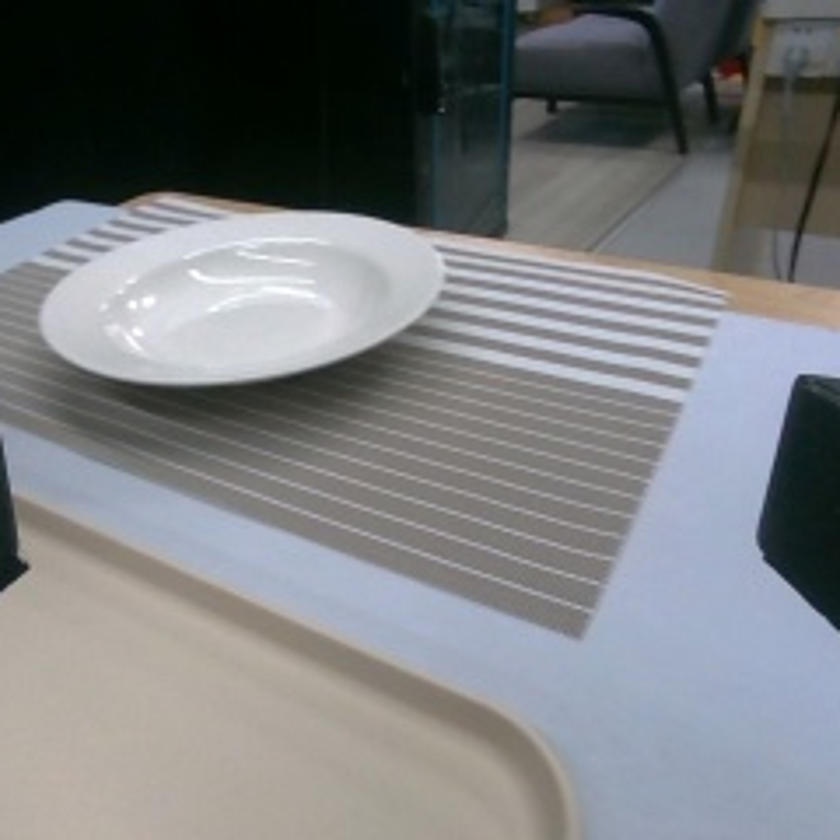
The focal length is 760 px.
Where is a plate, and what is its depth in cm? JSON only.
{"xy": [239, 295], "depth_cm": 45.8}
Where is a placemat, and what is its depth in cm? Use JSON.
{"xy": [537, 474], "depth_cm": 30.8}
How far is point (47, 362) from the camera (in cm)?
42.1
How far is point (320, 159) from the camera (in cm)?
146.9
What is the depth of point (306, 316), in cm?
42.7
